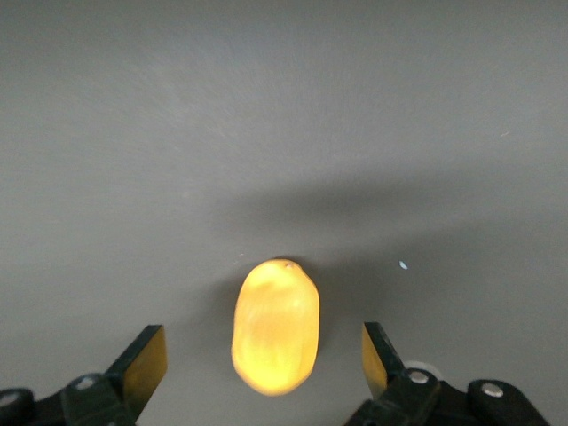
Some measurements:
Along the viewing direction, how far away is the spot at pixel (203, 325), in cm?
26.2 cm.
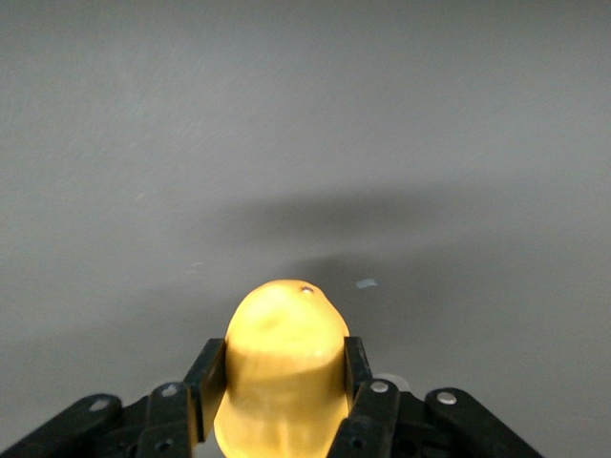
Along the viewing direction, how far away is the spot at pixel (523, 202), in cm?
28.3 cm.
